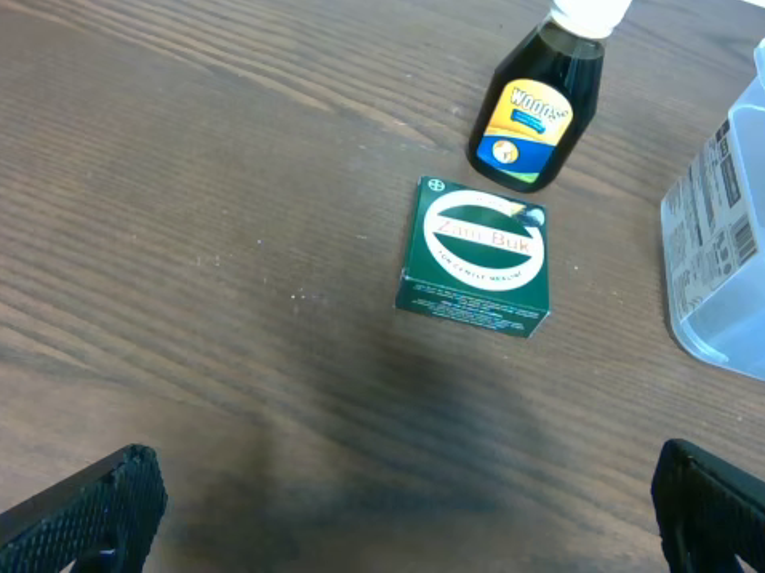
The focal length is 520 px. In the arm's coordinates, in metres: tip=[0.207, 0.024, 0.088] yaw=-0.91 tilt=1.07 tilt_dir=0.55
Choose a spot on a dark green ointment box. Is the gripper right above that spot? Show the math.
Dark green ointment box: at (476, 266)
Going straight down, the gripper lands at: (332, 549)
Gap right in the image: about 0.051 m
Gap up in the image: about 0.108 m
Image right, in the arm's axes = (cos(yaw), sin(yaw)) = (cos(-0.91), sin(-0.91)) = (0.614, -0.790)
Image up, in the arm's axes = (-sin(yaw), cos(yaw)) = (0.790, 0.614)
Move = gap right * image right + gap up * image up = 0.051 * (0.614, -0.790) + 0.108 * (0.790, 0.614) = (0.117, 0.026) m
Goal = tip + move = (0.207, 0.024) + (0.117, 0.026) = (0.324, 0.050) m
Distance to move = sqrt(0.117^2 + 0.026^2) = 0.120 m
Lined up (within 0.02 m)? 0.120 >= 0.02, so no
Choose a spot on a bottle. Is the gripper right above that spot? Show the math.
Bottle: at (540, 106)
Going straight down, the gripper lands at: (332, 549)
Gap right in the image: about 0.080 m
Gap up in the image: about 0.186 m
Image right, in the arm's axes = (cos(yaw), sin(yaw)) = (cos(-0.91), sin(-0.91)) = (0.614, -0.790)
Image up, in the arm's axes = (-sin(yaw), cos(yaw)) = (0.790, 0.614)
Move = gap right * image right + gap up * image up = 0.080 * (0.614, -0.790) + 0.186 * (0.790, 0.614) = (0.196, 0.051) m
Goal = tip + move = (0.207, 0.024) + (0.196, 0.051) = (0.403, 0.075) m
Distance to move = sqrt(0.196^2 + 0.051^2) = 0.203 m
Lined up (within 0.02 m)? 0.203 >= 0.02, so no
